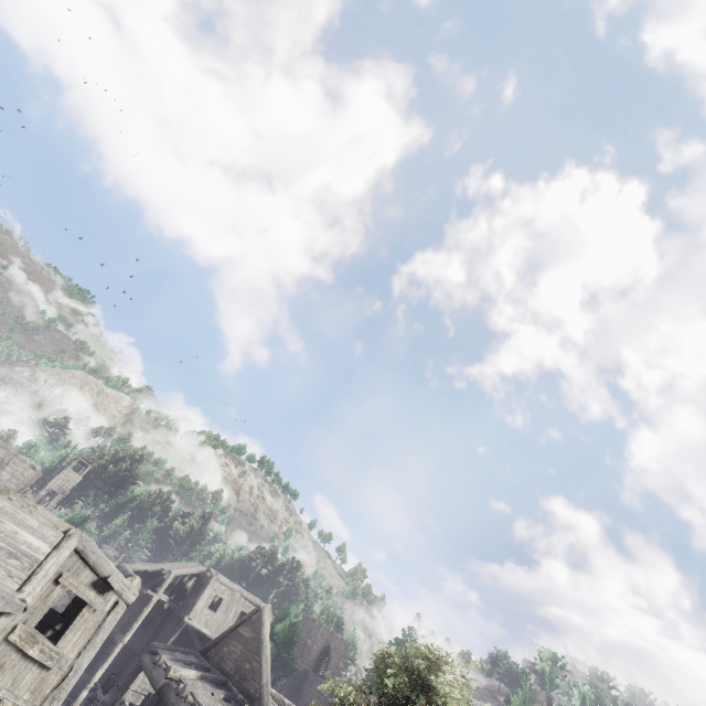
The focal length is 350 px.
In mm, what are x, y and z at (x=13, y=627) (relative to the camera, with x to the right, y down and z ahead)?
(-8303, 6710, 8641)

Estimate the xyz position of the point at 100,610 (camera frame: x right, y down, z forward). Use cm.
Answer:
(-687, 702, 962)

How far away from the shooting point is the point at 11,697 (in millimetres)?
8203

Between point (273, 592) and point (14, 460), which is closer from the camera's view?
point (14, 460)

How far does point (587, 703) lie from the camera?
72625 millimetres

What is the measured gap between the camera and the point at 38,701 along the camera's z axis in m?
8.45

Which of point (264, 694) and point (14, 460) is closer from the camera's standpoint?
point (264, 694)

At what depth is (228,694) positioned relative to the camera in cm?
1420

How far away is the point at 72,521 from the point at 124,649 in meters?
31.1

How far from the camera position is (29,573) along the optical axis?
799 centimetres

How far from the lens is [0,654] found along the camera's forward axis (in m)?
8.38

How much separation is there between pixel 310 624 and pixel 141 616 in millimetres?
25253

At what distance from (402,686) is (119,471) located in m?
81.3

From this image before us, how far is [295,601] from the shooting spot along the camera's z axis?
31.9 m

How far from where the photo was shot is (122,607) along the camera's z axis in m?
9.85

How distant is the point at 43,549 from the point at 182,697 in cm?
936

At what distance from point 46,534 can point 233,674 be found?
12.0 meters

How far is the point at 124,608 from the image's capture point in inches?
389

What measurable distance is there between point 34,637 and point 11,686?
0.95 metres

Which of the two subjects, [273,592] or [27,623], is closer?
[27,623]

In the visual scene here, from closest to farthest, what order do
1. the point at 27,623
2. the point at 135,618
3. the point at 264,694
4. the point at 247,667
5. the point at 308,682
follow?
the point at 27,623 → the point at 264,694 → the point at 247,667 → the point at 135,618 → the point at 308,682

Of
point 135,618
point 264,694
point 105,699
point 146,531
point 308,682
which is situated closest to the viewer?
point 264,694

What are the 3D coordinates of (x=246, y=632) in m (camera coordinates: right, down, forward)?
(-5.23, 13.73, 17.33)
